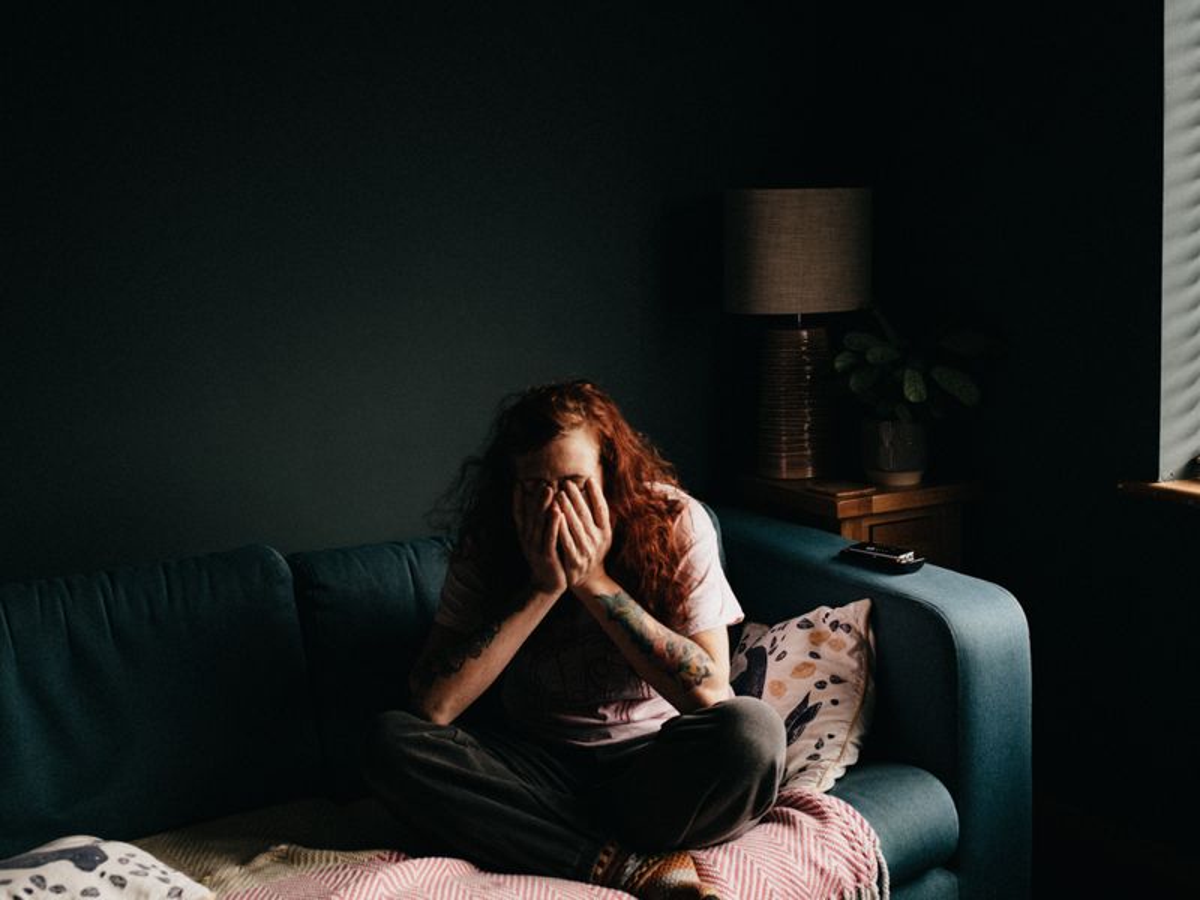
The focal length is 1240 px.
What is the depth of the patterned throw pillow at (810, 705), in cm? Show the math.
Opposite edges: (818, 606), (817, 793)
Physical size: about 32.9 cm
Apparent size = sqrt((818 - 817)^2 + (793 - 606)^2) = 187 px
Depth = focal length * physical size / apparent size = 1240 * 32.9 / 187 = 218.2 cm
